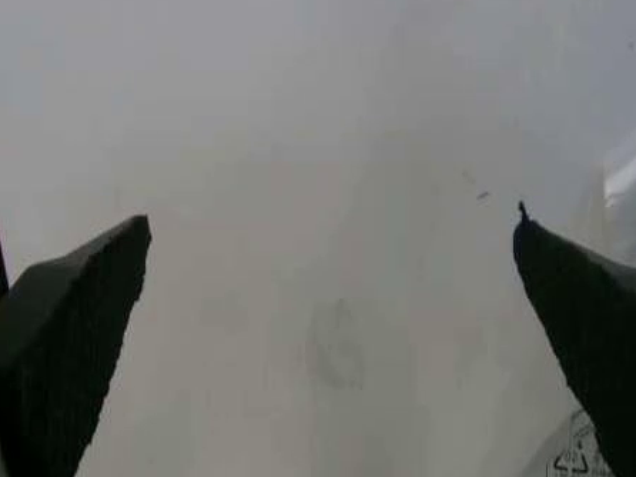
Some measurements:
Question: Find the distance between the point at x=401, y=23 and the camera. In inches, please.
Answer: around 17.1 inches

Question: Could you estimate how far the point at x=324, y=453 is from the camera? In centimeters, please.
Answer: around 58.5 centimeters

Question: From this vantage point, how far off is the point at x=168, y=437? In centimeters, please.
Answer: around 60.0 centimeters

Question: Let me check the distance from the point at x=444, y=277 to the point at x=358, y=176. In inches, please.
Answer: around 4.9 inches

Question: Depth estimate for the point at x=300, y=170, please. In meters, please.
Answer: around 0.483 meters

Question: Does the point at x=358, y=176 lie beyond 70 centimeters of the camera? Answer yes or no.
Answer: no

